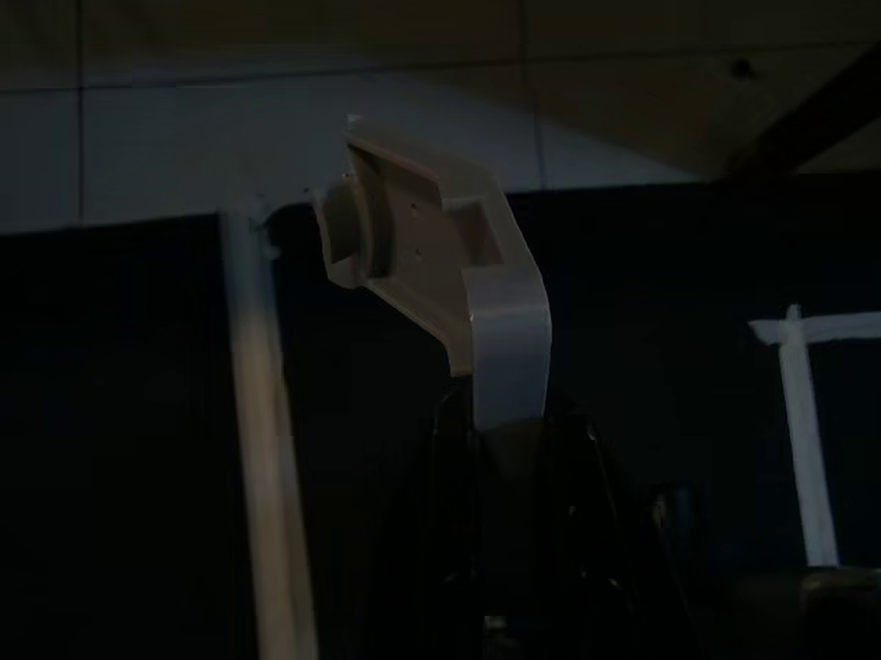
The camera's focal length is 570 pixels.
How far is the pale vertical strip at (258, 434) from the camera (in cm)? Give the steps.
Physical size ~ 5.9 cm
Edges: (240, 437), (289, 431)
Size in pixels = sqrt((289 - 240)**2 + (437 - 431)**2) = 49 px
Depth = focal length * physical size / size in pixels = 570 * 5.9 / 49 = 68.6 cm
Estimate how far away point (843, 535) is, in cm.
66.3
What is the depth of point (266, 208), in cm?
71.3
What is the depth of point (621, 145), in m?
0.760
